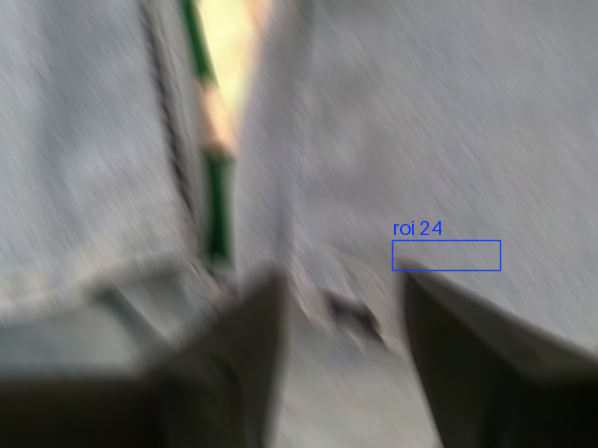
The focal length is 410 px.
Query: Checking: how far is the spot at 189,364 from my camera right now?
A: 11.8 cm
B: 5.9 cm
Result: B
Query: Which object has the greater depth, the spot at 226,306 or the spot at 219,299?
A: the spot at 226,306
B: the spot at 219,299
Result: B
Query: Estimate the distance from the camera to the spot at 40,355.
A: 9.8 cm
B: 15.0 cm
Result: B
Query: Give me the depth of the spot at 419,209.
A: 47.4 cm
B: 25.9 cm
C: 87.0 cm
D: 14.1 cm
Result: D
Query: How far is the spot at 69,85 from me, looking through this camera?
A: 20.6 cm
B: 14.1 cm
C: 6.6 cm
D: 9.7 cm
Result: B
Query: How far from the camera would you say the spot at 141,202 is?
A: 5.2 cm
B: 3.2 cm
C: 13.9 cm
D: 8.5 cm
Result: C
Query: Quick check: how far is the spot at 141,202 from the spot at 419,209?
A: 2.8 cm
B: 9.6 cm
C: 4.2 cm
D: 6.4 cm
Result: B
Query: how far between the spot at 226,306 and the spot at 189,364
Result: 2.2 cm
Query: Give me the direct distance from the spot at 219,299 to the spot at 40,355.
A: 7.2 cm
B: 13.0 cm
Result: A
